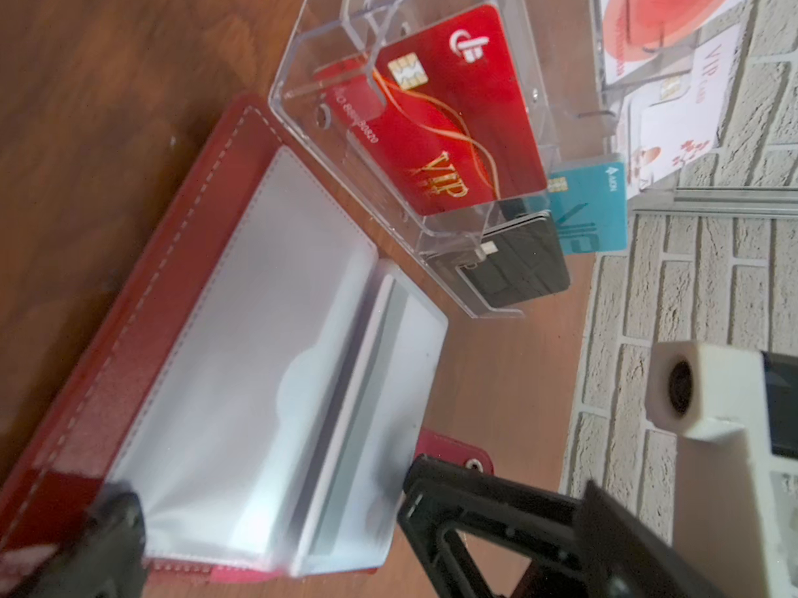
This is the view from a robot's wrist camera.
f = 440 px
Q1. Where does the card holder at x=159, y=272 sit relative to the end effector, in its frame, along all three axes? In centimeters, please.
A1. Approximately 4.1 cm to the left, 4.4 cm up and 2.0 cm forward.

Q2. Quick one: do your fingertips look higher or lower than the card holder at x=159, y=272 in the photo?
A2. In the photo, the fingertips appear lower than the card holder at x=159, y=272.

